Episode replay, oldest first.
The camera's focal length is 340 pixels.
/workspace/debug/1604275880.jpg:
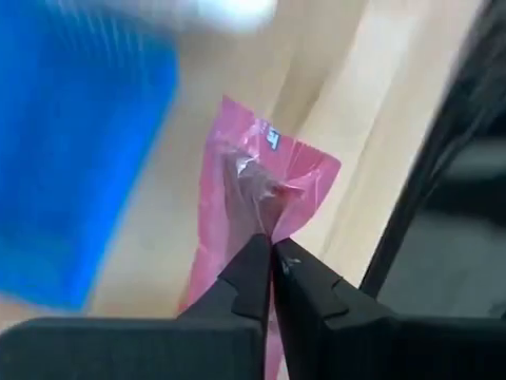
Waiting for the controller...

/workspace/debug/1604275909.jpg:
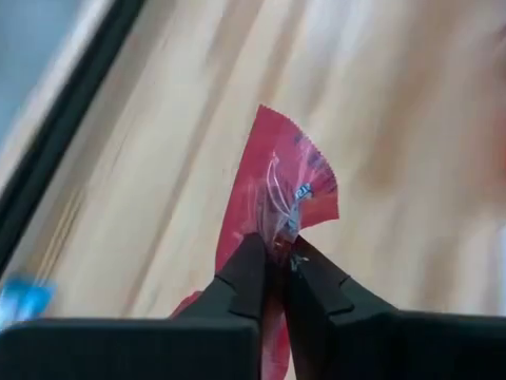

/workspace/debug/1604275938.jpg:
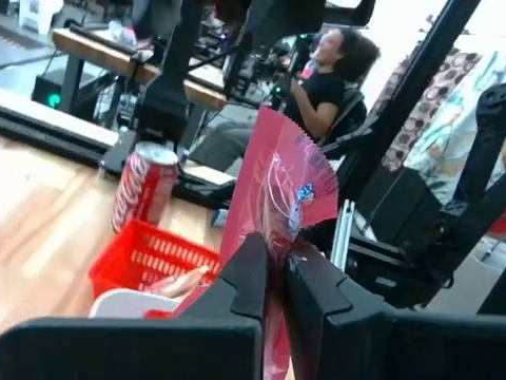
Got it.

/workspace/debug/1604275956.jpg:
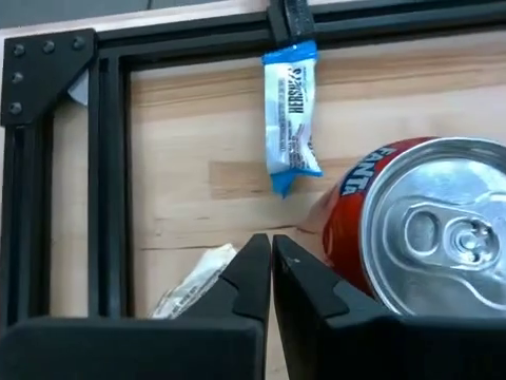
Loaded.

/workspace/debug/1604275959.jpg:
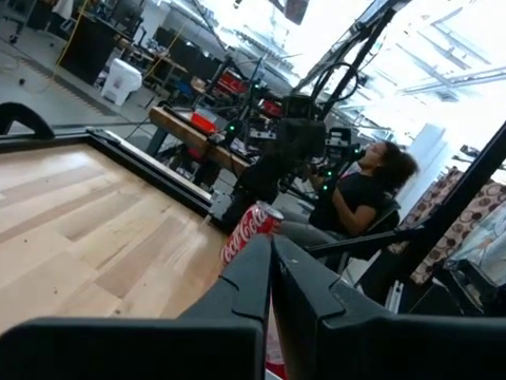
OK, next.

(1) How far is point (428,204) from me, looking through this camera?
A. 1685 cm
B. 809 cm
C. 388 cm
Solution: C.
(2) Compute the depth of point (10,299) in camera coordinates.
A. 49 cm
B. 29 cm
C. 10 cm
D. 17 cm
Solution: B.
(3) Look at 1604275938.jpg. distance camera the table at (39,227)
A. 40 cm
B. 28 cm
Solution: A.
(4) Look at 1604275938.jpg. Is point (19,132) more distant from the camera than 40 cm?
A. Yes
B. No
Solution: A.
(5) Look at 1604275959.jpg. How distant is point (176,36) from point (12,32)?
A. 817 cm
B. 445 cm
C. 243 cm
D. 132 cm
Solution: C.
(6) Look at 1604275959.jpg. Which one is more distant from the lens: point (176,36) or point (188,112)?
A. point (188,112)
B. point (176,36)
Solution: B.
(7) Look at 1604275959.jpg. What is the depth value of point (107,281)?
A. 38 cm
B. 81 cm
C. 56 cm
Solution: A.
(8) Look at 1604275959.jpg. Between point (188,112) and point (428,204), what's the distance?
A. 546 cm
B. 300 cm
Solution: B.
